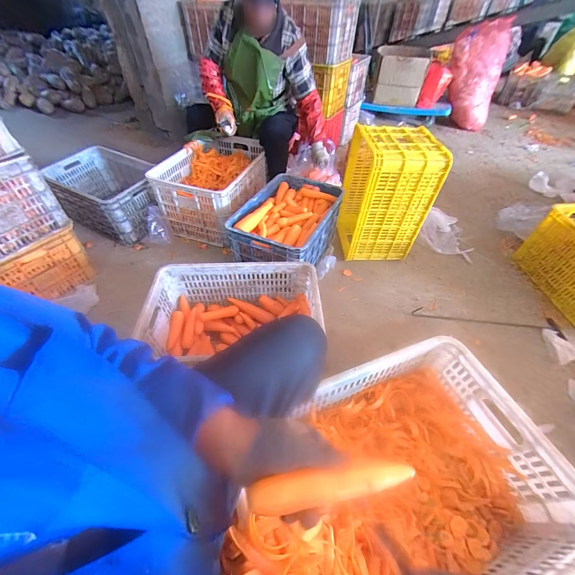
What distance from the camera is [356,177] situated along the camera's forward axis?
1.372m

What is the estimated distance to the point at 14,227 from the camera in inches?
36.57

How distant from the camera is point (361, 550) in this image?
477mm

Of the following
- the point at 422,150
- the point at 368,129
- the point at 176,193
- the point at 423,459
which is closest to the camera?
the point at 423,459

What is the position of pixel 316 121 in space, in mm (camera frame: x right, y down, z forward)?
(161, -911, 1465)

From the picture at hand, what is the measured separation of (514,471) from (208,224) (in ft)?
4.484

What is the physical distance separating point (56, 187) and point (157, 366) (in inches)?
57.43

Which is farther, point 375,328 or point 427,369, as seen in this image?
point 375,328

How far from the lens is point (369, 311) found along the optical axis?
3.756 feet

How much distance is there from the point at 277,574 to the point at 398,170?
1.131 metres

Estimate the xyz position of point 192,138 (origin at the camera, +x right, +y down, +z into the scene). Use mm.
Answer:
(-552, -863, 1541)

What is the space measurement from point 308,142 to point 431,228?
85.7 centimetres

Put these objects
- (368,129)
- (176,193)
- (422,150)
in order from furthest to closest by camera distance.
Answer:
1. (176,193)
2. (368,129)
3. (422,150)

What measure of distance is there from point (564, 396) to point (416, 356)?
27.88 inches

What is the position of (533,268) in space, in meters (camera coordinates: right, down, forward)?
(1.214, -0.093, 1.316)

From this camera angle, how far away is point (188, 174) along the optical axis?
1.482m

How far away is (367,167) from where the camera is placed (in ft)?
4.287

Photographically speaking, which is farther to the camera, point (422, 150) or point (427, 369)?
point (422, 150)

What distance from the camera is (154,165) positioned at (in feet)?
4.594

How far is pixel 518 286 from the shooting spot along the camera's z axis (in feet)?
4.234

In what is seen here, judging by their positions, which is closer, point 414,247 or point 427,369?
point 427,369

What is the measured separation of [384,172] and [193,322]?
0.895m

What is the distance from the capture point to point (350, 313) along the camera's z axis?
3.740 ft
